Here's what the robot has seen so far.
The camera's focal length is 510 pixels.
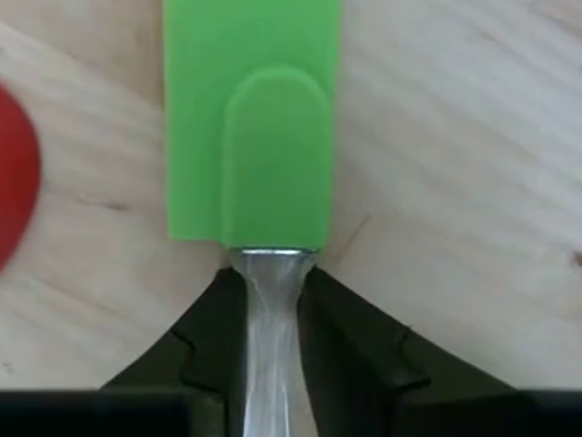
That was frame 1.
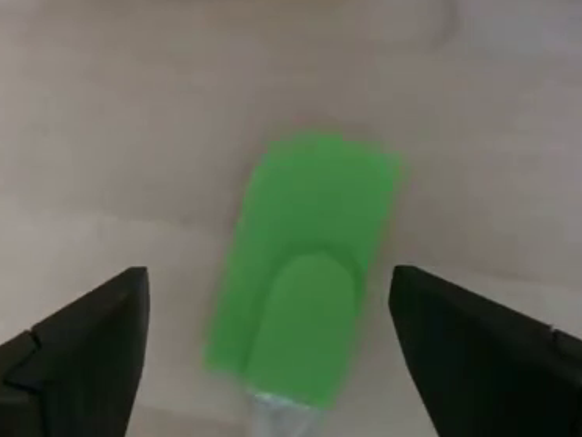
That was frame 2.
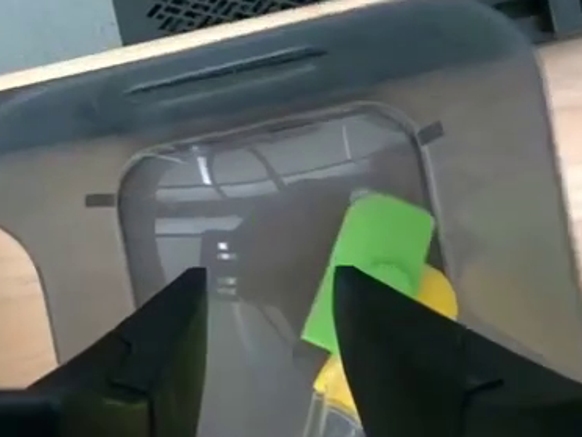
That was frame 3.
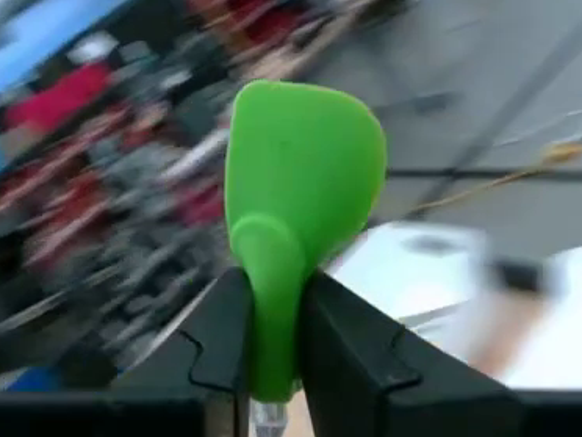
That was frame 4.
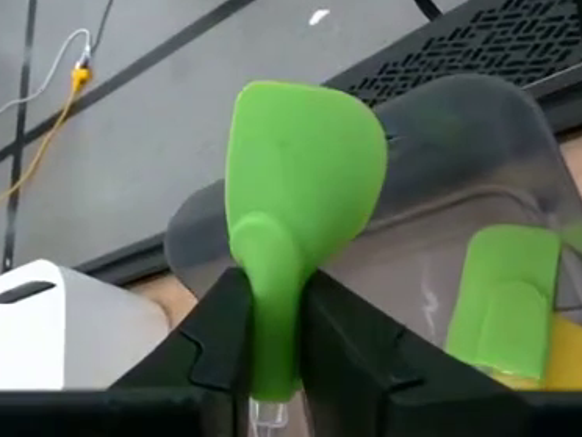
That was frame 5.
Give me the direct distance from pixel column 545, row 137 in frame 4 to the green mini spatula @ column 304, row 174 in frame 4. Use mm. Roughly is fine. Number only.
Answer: 2275
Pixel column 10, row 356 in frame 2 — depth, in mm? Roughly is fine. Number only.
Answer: 62
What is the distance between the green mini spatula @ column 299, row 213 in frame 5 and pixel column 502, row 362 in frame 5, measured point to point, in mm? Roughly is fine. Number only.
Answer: 131
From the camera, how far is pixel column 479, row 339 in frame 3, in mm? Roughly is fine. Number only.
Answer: 76
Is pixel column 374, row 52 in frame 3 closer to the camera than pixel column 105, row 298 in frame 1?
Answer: no
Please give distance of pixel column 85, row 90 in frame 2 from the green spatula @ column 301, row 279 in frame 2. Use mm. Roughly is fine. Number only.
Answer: 70
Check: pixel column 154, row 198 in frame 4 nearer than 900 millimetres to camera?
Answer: no
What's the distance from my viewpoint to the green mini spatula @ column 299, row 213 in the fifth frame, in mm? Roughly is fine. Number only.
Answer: 94
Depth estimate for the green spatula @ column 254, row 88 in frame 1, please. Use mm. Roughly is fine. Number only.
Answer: 78
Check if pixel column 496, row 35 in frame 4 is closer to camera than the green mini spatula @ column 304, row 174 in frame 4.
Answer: no
